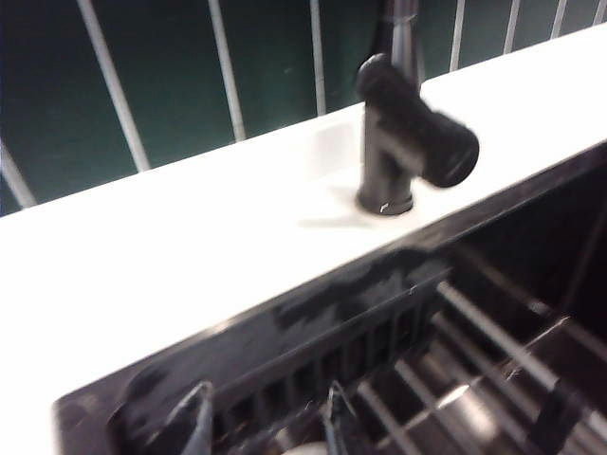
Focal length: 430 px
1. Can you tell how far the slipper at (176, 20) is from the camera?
There isn't a slipper in this view.
